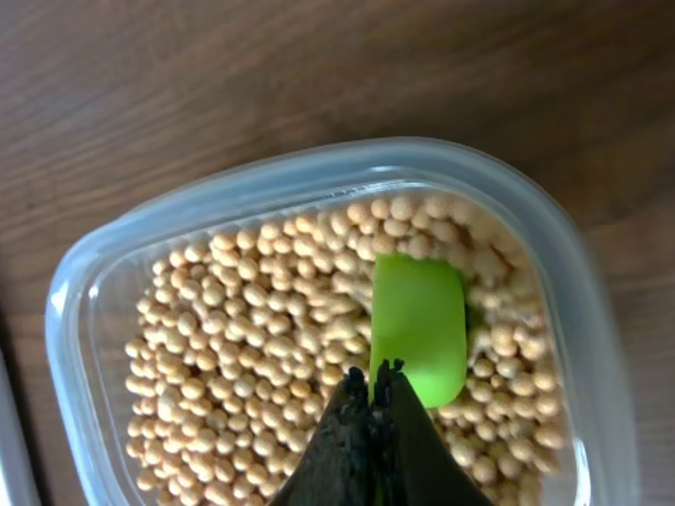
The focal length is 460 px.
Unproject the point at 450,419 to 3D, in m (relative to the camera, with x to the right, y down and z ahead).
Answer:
(0.031, 0.045, 0.121)

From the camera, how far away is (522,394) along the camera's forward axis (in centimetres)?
11.1

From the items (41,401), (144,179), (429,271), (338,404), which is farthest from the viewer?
(41,401)

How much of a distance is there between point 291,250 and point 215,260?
0.027 m

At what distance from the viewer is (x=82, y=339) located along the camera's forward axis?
0.152 meters

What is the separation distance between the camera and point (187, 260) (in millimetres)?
149

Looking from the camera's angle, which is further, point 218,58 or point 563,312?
point 218,58

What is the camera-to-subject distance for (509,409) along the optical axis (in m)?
0.114

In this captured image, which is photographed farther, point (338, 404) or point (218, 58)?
point (218, 58)

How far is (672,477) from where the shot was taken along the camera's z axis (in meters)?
0.144

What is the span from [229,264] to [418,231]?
0.059 meters

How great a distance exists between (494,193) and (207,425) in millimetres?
115

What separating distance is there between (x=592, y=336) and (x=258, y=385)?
0.096 metres

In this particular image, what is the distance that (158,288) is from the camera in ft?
0.513

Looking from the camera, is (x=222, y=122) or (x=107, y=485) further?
(x=222, y=122)

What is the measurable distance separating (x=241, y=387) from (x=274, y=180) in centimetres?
6.8

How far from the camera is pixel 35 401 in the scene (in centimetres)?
28.1

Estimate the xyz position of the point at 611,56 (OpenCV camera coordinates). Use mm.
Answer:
(85, -61, 136)

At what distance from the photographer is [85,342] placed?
0.501ft

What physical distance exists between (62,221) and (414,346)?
0.726ft

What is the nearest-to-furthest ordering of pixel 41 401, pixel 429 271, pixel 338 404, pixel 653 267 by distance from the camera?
pixel 338 404, pixel 429 271, pixel 653 267, pixel 41 401

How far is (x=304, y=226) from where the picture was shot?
0.127m

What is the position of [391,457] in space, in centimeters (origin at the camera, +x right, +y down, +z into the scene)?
(0.8, 3.1, 6.9)
